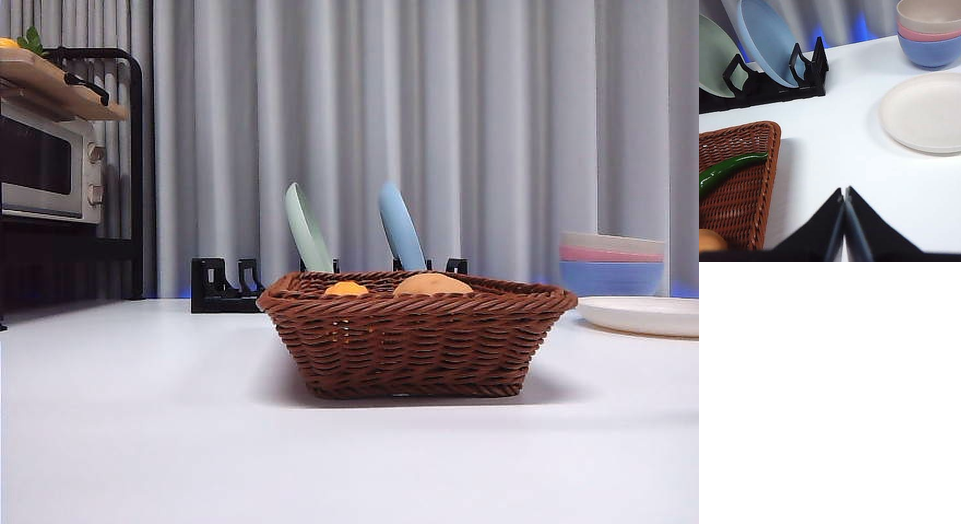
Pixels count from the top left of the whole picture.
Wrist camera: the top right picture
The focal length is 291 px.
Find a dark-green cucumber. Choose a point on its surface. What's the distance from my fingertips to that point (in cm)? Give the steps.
Where the fingertips would meet: at (847, 208), depth ~ 12.3 cm
Dark-green cucumber: at (711, 177), depth ~ 42.8 cm
Forward = object depth - fingertip depth = 42.8 - 12.3 = 30.5 cm
Right of the fingertips ~ -19.6 cm
Down from the fingertips ~ 2.7 cm
Total distance = sqrt(forward**2 + right**2 + down**2) = sqrt(30.5**2 + (-19.6)**2 + 2.7**2) = 36.4 cm
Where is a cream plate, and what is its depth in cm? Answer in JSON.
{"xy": [944, 110], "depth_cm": 49.6}
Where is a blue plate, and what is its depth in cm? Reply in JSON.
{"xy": [765, 37], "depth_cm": 60.5}
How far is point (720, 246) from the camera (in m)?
0.318
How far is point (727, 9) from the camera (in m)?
0.722
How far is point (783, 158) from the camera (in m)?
0.489
